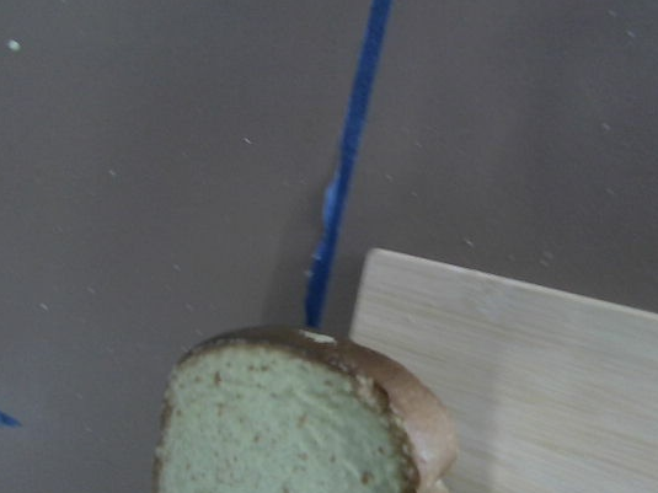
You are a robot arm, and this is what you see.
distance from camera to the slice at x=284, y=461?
15.5cm
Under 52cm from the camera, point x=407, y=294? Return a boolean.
true
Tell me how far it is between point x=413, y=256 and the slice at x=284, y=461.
10.2cm
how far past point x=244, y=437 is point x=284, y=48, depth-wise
9.9cm
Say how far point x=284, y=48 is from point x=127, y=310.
15.0cm
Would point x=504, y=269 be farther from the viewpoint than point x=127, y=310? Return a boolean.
false
